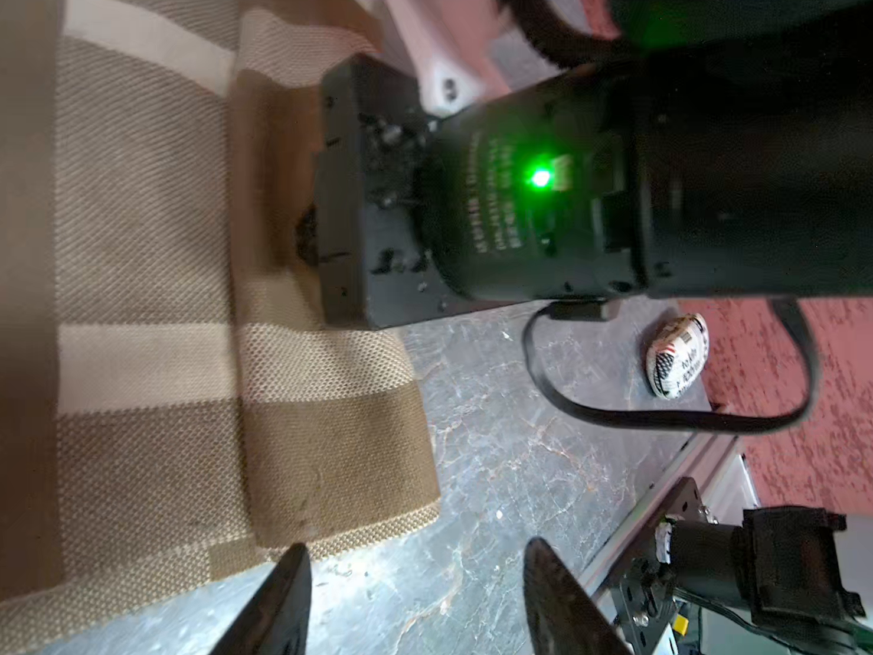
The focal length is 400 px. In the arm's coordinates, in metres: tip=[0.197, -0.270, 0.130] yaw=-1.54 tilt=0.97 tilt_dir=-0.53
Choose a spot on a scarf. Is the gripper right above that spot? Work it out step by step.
Scarf: at (133, 227)
Going straight down, the gripper lands at: (278, 518)
Offset right in the image ≈ -0.070 m
Offset up in the image ≈ 0.109 m
Image right, in the arm's axes = (cos(yaw), sin(yaw)) = (cos(-1.54), sin(-1.54)) = (0.031, -1.000)
Image up, in the arm's axes = (-sin(yaw), cos(yaw)) = (1.000, 0.031)
Move = offset right * image right + offset up * image up = -0.070 * (0.031, -1.000) + 0.109 * (1.000, 0.031) = (0.107, 0.073) m
New position = tip + move = (0.197, -0.270) + (0.107, 0.073) = (0.304, -0.197) m
Length of the move = sqrt(0.107^2 + 0.073^2) = 0.130 m
Lined up (within 0.02 m)? 0.130 >= 0.02, so no
